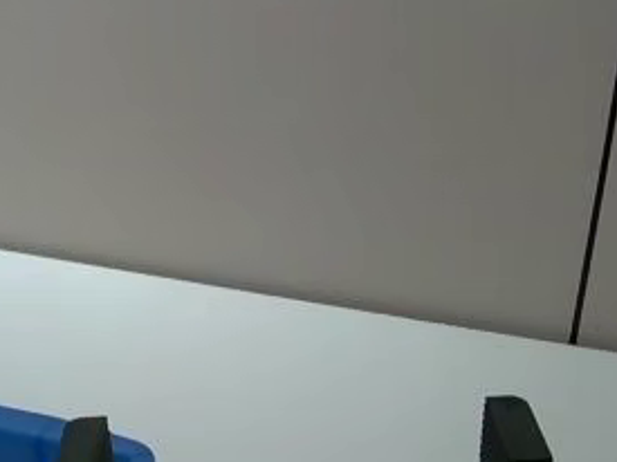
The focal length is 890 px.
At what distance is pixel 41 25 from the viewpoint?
0.587m

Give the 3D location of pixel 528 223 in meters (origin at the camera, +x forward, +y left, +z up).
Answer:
(0.559, -0.137, 0.005)

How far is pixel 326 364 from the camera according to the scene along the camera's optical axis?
54.3 cm

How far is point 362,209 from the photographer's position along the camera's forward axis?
23.03 inches

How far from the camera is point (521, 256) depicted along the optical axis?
569 mm

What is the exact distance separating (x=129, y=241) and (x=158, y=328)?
0.096 meters

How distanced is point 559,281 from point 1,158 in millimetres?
402

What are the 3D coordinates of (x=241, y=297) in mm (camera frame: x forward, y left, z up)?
(610, 47, -45)

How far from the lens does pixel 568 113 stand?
522 millimetres

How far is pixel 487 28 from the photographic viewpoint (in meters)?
0.515

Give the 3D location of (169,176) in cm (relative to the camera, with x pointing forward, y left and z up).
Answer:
(61.2, 9.7, 3.8)

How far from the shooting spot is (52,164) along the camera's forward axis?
633 mm

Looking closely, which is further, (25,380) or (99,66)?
(99,66)

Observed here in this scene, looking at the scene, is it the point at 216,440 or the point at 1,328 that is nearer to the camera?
the point at 216,440

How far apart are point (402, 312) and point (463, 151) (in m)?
0.124

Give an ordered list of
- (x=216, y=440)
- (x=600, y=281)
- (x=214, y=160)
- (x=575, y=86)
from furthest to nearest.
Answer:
1. (x=214, y=160)
2. (x=600, y=281)
3. (x=575, y=86)
4. (x=216, y=440)

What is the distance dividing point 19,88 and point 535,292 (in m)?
0.379

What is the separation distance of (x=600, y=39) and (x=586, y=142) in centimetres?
6.1

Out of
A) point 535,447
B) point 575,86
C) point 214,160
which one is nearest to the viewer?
point 535,447

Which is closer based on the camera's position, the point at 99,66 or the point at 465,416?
the point at 465,416

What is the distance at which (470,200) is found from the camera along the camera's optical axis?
0.563m

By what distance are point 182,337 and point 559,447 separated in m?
0.236

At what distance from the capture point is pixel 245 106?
0.576 meters
